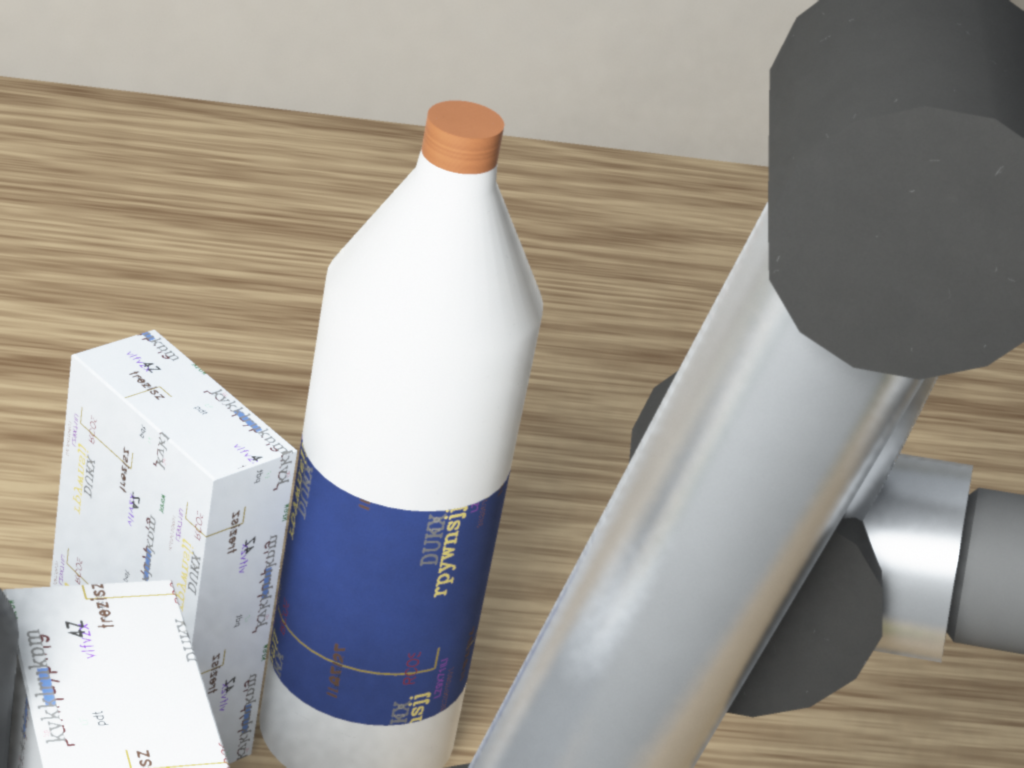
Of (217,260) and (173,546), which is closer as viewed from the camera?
(173,546)

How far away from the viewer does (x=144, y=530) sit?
110.9cm

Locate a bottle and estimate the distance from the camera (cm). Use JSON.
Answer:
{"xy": [403, 464], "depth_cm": 107.0}

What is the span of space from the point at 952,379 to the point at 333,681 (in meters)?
0.54

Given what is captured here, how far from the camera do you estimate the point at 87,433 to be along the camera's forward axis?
1123mm

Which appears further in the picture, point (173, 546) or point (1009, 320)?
point (173, 546)

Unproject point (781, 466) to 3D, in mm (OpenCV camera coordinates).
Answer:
(81, 25, 809)

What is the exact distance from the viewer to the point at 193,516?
107.8 centimetres

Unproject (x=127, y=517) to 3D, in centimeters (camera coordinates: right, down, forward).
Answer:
(-16.0, 5.6, 111.7)

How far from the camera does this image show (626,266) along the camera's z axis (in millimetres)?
1582

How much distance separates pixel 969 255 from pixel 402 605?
420mm

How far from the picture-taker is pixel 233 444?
1.08 metres

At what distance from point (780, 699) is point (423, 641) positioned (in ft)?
0.86

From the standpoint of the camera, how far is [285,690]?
1.16 m

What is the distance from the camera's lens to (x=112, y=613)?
91.6cm

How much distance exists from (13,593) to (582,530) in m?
0.49

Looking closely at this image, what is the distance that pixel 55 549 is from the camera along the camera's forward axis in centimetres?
117.0

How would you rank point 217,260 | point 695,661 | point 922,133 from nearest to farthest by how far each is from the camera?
point 922,133 < point 695,661 < point 217,260
